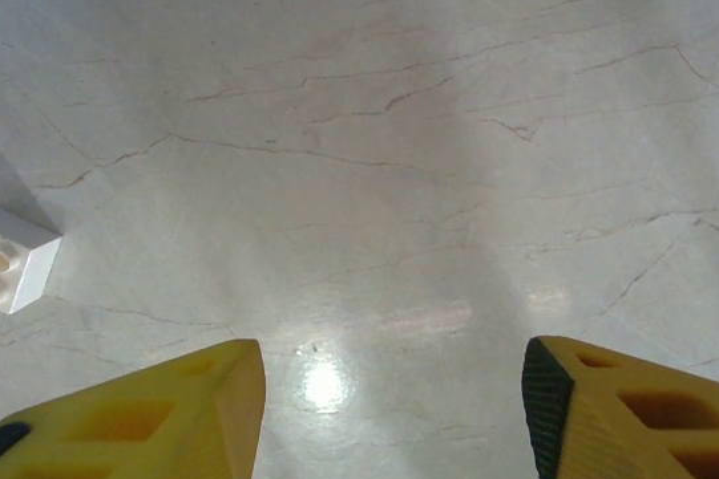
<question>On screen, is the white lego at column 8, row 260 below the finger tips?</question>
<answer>No</answer>
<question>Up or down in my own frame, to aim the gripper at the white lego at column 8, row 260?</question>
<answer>Down</answer>
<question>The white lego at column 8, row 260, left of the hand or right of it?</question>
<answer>Left</answer>
